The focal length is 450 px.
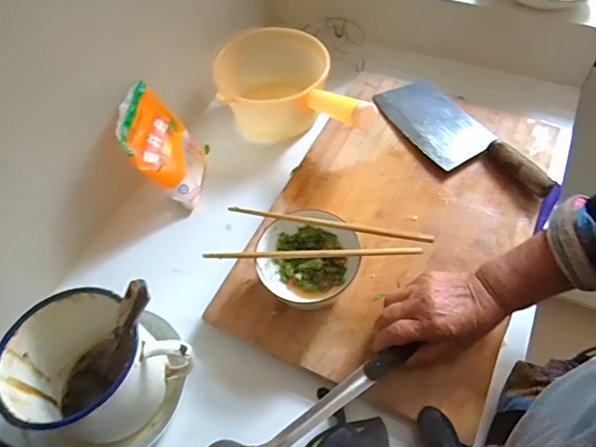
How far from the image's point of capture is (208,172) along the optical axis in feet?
2.28

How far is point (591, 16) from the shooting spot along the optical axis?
0.66 meters

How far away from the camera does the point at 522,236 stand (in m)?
0.56

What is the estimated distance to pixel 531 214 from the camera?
0.57 m

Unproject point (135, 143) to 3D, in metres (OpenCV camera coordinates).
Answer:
(-0.204, -0.101, 0.585)

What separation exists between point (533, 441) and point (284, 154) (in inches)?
20.68

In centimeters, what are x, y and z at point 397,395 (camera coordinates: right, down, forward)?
(10.3, 17.8, 46.2)

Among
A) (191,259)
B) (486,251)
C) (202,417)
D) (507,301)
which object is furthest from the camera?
(191,259)

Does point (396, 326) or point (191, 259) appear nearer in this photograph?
point (396, 326)

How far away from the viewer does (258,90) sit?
0.75 m

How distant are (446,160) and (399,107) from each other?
12.7 centimetres

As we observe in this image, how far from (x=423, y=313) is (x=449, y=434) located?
11.9cm

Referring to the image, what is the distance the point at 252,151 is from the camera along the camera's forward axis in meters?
0.72

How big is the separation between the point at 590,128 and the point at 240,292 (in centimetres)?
69.3

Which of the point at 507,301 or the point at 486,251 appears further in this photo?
the point at 486,251

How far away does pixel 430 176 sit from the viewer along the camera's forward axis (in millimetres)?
613

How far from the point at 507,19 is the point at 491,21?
25 mm

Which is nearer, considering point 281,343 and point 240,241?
point 281,343

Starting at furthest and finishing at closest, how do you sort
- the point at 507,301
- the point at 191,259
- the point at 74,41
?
the point at 74,41, the point at 191,259, the point at 507,301

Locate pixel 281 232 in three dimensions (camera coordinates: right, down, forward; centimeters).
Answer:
(-2.0, 1.1, 54.3)

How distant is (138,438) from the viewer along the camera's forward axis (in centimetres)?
48.4

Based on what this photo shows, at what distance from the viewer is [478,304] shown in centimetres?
44.0

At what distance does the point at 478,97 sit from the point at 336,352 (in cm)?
58.9
